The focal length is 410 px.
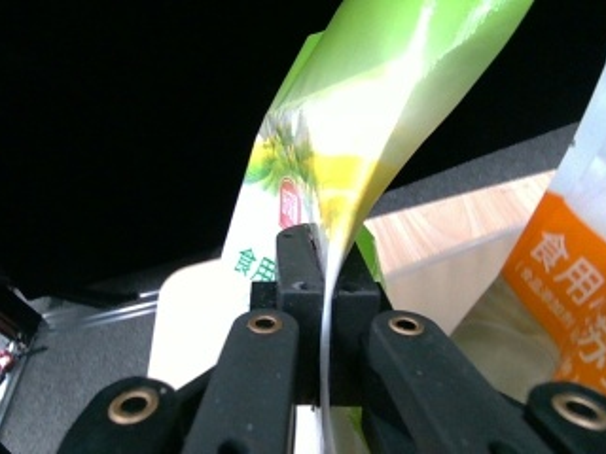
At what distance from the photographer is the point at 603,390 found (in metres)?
0.112

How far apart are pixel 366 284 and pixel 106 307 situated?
1.262 metres

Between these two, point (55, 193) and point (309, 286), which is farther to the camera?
point (55, 193)

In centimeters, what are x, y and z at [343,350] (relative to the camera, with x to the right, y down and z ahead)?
(0.8, 2.4, 8.2)

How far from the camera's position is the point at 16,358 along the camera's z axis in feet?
3.551

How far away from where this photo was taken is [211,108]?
800 millimetres

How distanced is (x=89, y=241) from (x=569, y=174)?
3.380ft

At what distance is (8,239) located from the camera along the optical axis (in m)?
0.939

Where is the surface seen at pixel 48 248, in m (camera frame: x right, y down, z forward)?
(-0.636, 0.055, 0.973)

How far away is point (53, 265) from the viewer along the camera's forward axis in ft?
3.317

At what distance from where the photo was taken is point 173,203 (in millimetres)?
935

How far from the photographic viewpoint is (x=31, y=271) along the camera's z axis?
1.013 m

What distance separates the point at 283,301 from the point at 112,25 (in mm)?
770

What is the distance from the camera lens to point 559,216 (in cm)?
15.4

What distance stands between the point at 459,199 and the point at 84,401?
102.9 centimetres

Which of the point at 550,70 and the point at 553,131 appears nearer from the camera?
the point at 550,70

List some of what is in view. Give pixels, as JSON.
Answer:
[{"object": "green pouch", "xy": [343, 142]}]

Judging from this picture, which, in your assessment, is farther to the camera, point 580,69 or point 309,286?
point 580,69
